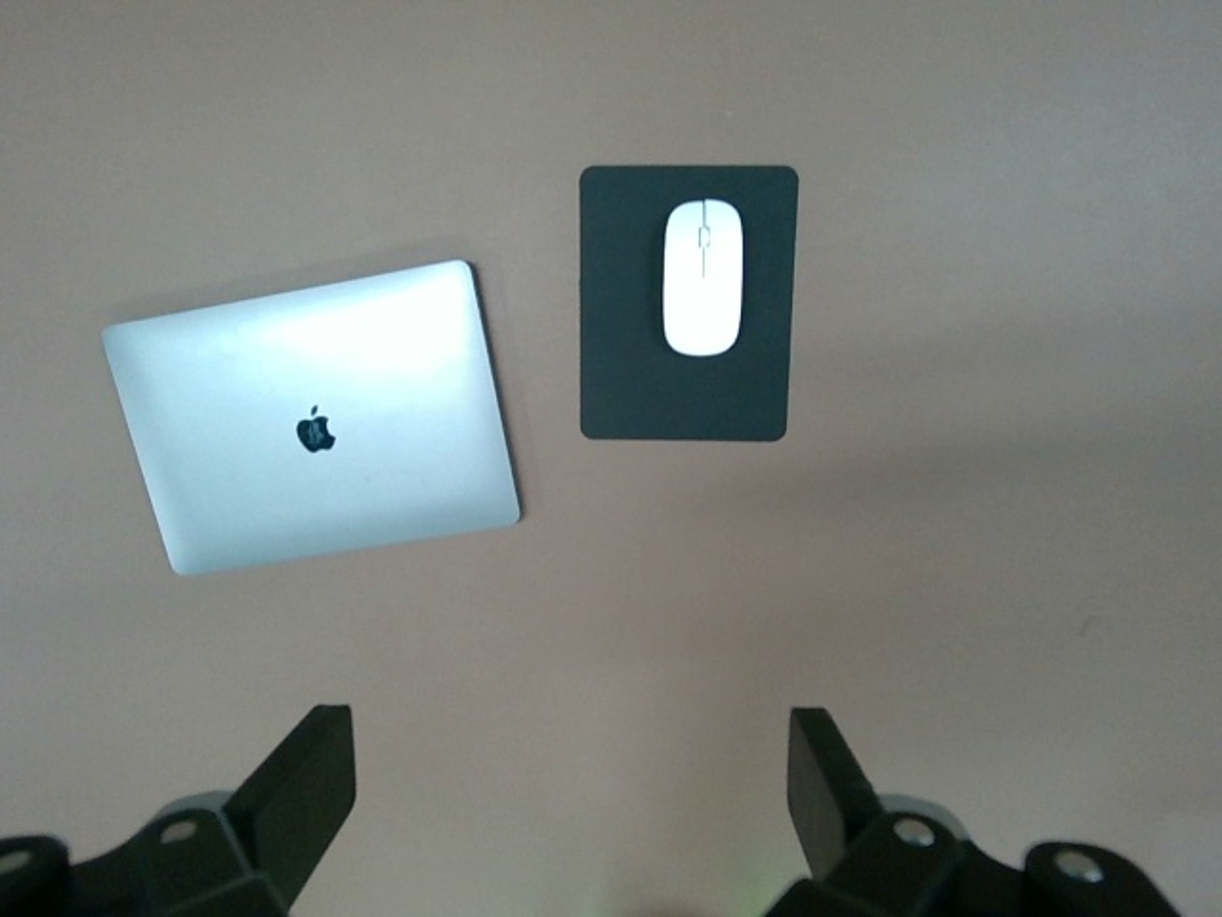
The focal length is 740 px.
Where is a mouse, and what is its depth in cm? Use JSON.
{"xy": [701, 262], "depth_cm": 54.7}
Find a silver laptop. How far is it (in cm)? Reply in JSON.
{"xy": [325, 419], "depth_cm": 59.4}
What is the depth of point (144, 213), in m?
0.574
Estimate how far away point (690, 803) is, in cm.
66.2
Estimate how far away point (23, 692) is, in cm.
66.1
